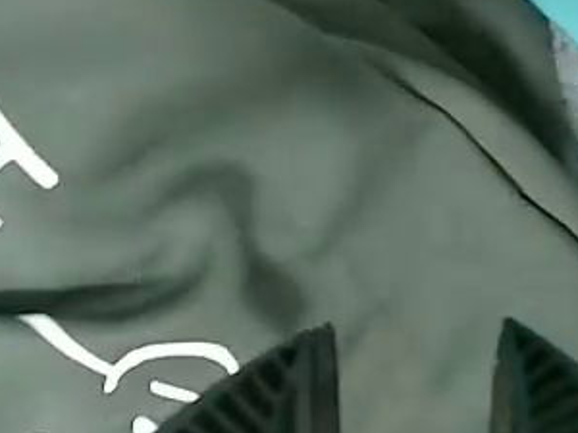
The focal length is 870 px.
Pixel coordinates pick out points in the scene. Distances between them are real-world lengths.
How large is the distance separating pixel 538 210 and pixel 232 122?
0.07 m

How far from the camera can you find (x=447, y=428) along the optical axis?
0.625ft

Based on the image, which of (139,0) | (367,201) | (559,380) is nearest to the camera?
(559,380)

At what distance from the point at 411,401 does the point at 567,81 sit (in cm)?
8.3

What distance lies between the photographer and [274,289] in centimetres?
17.6

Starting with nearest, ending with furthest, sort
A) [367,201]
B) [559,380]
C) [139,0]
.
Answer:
[559,380], [139,0], [367,201]

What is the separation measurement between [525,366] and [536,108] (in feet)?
0.32

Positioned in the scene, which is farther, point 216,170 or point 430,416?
point 430,416

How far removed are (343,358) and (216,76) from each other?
6.6 cm

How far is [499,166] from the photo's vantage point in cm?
18.2

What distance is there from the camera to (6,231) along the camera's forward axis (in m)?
0.17

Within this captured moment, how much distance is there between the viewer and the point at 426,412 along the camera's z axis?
189mm

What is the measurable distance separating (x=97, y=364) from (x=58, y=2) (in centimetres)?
6.7

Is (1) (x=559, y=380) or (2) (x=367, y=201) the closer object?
(1) (x=559, y=380)

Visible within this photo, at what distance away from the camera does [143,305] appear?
0.17 m

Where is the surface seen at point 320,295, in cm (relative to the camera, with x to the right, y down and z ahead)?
(0.7, 1.7, 18.2)

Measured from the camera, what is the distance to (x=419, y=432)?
190mm

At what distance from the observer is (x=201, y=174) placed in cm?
16.7

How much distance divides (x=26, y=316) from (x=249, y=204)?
1.80 inches

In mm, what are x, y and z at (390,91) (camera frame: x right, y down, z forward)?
(20, -24, 168)

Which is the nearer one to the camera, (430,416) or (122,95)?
(122,95)

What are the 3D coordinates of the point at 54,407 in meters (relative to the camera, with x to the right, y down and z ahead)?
(-0.045, 0.037, 0.177)

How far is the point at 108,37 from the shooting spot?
6.02 inches
